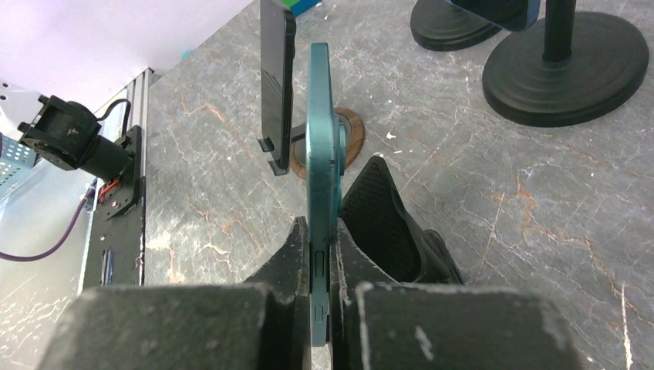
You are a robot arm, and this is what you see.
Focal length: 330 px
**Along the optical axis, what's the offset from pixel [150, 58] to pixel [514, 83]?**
-19 inches.

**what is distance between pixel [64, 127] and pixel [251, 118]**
10 inches.

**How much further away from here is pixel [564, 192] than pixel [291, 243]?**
5 inches.

